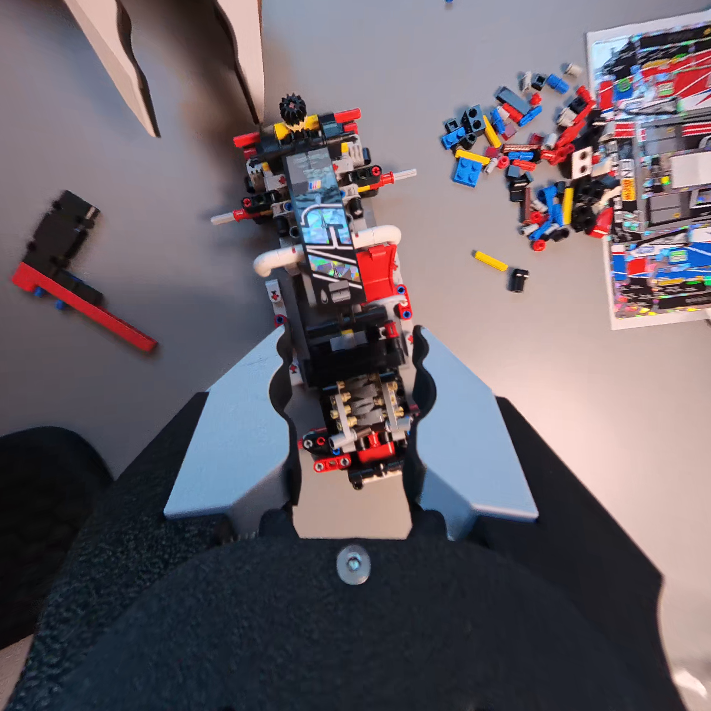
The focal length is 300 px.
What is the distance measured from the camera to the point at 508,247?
0.210 meters

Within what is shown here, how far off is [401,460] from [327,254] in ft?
0.409

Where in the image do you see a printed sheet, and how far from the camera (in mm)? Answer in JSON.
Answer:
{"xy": [661, 173], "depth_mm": 206}

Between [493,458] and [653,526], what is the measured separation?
0.255 metres

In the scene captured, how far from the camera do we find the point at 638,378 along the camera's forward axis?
214 mm

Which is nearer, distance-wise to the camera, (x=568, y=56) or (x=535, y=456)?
(x=535, y=456)

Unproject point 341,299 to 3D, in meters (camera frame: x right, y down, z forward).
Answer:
(-0.006, -0.027, 0.143)

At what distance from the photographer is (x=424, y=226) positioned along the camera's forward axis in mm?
210

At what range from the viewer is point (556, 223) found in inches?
8.07

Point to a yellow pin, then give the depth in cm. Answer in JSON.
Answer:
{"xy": [490, 261], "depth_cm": 20.7}

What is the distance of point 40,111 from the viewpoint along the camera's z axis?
20.5cm

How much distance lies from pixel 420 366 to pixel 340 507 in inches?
6.16

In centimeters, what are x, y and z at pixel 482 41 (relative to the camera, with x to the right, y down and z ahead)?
(8.7, -21.6, 20.6)

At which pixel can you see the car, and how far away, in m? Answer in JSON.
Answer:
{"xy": [327, 230], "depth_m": 0.141}

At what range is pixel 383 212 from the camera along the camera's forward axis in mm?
209

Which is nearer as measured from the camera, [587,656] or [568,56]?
[587,656]

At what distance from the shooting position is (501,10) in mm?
205

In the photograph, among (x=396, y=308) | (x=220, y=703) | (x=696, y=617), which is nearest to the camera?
(x=220, y=703)

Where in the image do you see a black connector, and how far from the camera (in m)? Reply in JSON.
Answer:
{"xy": [517, 279], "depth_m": 0.206}

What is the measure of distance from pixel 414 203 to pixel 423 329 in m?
0.125

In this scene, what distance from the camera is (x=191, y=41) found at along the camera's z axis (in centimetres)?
20.5
